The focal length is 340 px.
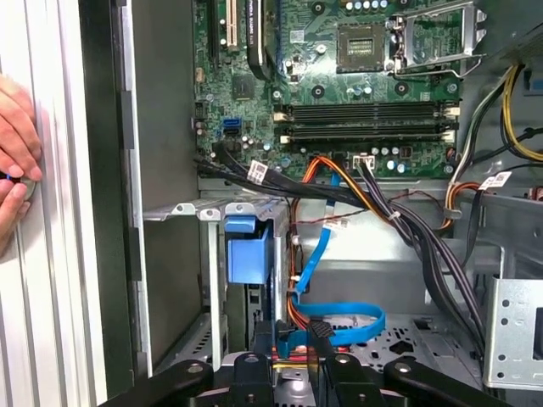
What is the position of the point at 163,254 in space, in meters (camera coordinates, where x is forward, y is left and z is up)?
(0.261, 0.082, -0.037)

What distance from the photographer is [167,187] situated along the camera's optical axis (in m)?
0.260

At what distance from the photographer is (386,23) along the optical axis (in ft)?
0.985

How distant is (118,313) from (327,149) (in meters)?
0.220

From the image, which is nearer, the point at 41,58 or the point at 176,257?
the point at 176,257

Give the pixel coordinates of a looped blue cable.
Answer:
(339,319)

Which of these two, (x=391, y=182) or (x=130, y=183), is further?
(x=391, y=182)

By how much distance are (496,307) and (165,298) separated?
22.0 cm

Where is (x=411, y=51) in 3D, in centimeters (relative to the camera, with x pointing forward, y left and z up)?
(29.4, -12.5, 13.8)

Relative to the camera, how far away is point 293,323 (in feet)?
0.863

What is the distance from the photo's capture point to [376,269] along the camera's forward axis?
0.344 m

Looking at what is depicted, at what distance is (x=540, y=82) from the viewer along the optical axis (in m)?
0.296

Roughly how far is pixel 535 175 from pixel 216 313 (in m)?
0.298

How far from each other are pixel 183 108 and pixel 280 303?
0.190 metres

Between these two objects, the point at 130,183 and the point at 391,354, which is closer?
the point at 130,183

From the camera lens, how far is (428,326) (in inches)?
13.16

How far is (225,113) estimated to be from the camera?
33.0 centimetres

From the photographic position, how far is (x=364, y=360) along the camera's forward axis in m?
0.280
